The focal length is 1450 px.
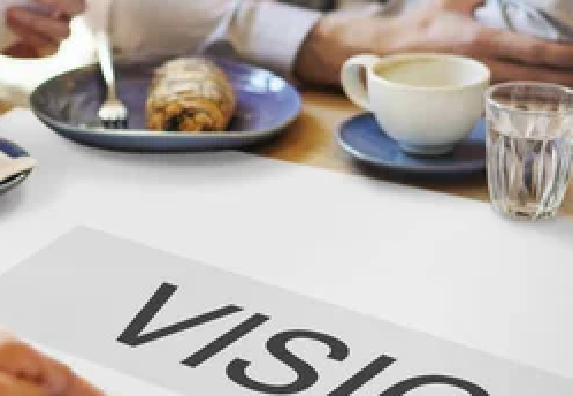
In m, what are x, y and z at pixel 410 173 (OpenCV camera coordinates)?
(0.13, -0.02, 1.47)

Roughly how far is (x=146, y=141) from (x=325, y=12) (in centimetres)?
46

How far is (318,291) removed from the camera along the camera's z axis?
124cm

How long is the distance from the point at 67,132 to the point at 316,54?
0.38 meters

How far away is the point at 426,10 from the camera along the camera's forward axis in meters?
1.81

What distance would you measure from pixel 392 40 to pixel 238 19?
20cm

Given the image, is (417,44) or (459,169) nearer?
(459,169)

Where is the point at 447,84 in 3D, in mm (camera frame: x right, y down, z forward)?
(175, -124, 1578)

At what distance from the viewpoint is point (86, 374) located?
1.10 m

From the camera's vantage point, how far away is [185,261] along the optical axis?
1282mm

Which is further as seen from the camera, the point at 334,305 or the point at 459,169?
the point at 459,169

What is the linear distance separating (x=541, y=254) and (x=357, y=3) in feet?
2.21

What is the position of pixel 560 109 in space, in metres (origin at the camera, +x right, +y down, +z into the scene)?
(0.26, -0.09, 1.40)

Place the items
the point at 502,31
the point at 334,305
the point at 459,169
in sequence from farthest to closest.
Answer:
the point at 502,31
the point at 459,169
the point at 334,305

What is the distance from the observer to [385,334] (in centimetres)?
117

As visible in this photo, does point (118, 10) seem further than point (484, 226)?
Yes

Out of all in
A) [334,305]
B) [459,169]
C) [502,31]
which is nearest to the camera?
[334,305]

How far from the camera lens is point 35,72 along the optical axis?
1.77m

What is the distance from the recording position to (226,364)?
1125mm

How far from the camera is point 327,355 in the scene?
3.75ft

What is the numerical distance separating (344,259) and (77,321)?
259mm

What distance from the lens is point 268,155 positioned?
1.53 meters

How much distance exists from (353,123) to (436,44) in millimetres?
232
